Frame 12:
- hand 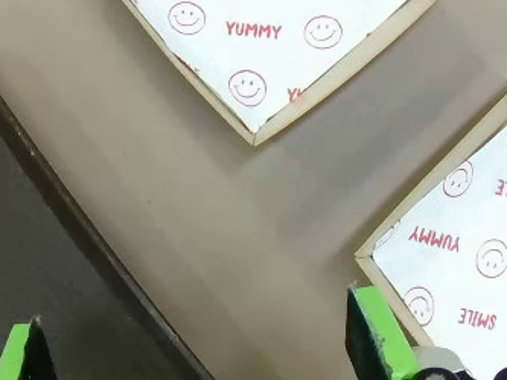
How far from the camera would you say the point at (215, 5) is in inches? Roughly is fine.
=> 10 inches.
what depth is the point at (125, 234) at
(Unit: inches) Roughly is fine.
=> 10 inches.
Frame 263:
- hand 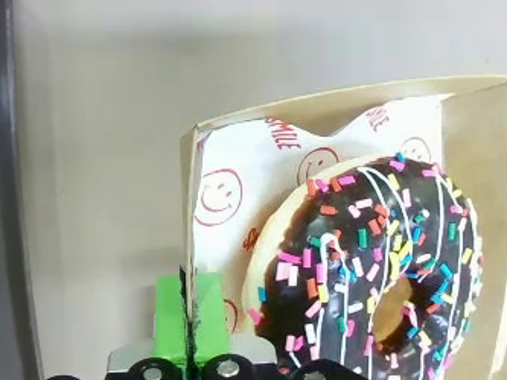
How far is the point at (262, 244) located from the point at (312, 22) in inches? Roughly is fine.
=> 9 inches.
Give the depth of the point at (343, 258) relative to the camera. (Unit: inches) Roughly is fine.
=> 6 inches.
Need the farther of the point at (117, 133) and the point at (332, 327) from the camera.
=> The point at (117, 133).
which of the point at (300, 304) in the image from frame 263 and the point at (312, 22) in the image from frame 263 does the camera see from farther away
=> The point at (312, 22) in the image from frame 263.
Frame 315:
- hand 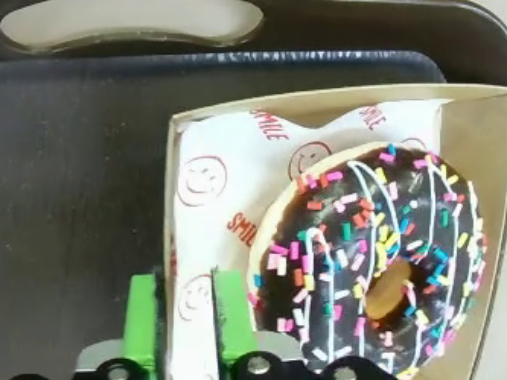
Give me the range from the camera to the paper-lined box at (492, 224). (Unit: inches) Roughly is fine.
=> 8 inches.
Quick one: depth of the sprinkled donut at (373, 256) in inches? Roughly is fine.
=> 7 inches.
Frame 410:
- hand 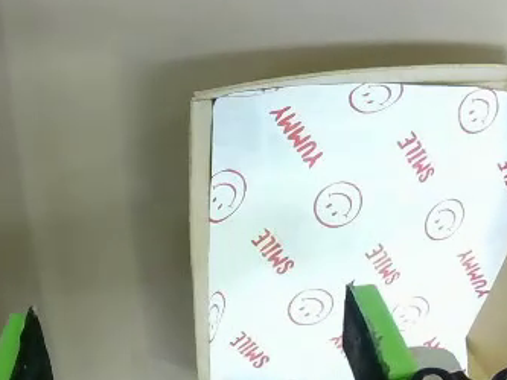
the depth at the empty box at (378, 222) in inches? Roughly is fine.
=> 8 inches.
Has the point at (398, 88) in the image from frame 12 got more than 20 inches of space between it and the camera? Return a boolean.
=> False
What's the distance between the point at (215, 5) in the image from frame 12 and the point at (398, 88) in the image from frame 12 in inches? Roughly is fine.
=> 4 inches.
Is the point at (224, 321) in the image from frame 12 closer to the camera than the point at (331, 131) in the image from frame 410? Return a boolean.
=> False
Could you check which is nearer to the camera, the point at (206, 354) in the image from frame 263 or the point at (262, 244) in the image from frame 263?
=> The point at (206, 354) in the image from frame 263.
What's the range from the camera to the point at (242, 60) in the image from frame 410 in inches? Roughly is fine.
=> 7 inches.
